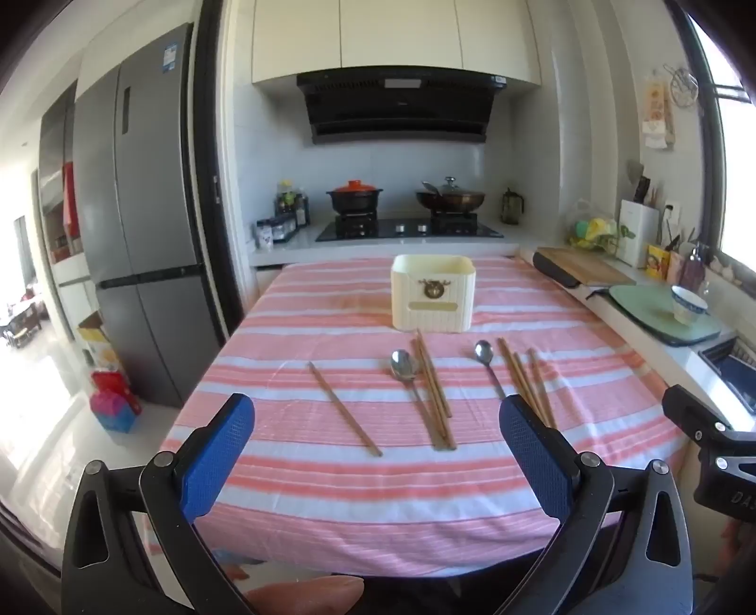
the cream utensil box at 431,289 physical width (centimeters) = 16
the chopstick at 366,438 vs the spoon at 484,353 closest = chopstick
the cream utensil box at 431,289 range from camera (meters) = 0.54
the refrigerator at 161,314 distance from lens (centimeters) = 106
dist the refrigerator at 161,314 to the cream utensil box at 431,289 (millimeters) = 1191
